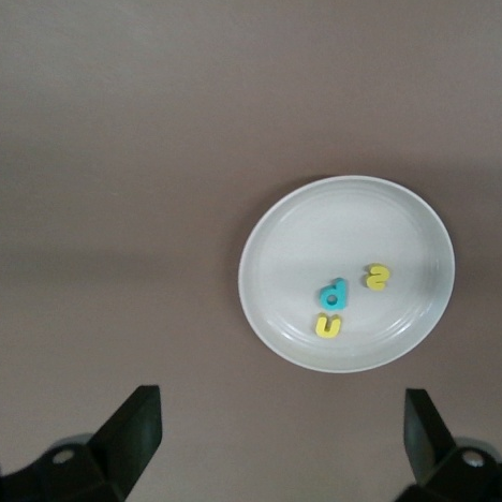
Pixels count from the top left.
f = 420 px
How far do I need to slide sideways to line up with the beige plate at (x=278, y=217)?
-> left 1.8 cm
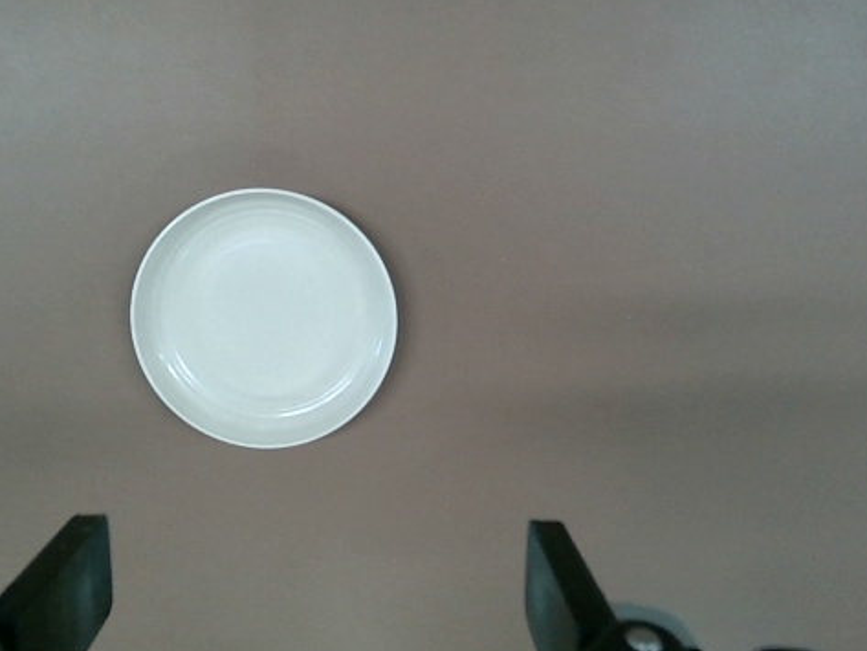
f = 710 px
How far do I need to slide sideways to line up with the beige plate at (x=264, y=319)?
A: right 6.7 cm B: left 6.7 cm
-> B
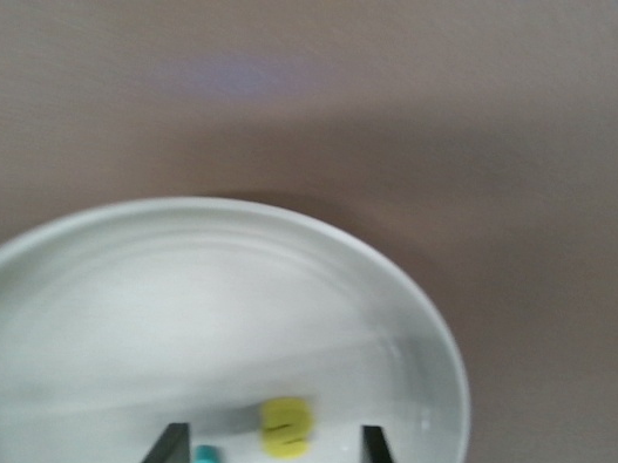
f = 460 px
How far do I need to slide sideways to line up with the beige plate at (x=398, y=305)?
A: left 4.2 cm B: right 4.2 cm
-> B
